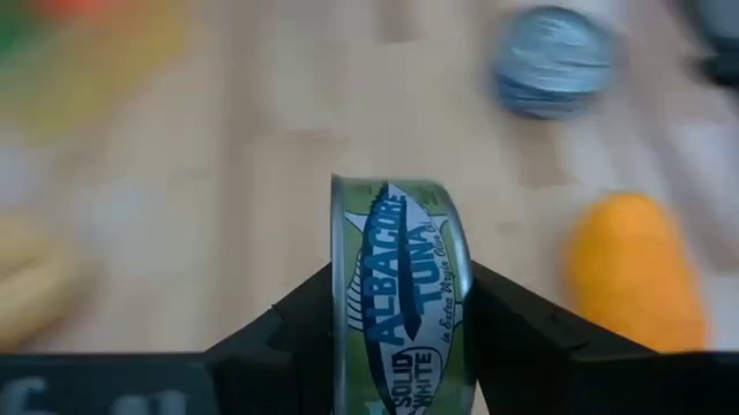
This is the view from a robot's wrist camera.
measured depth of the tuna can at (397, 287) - 0.083 m.
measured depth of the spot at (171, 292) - 0.238 m.
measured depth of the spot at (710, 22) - 0.312 m.
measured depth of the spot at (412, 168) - 0.269 m.
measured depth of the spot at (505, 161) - 0.269 m.
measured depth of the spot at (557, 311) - 0.072 m.
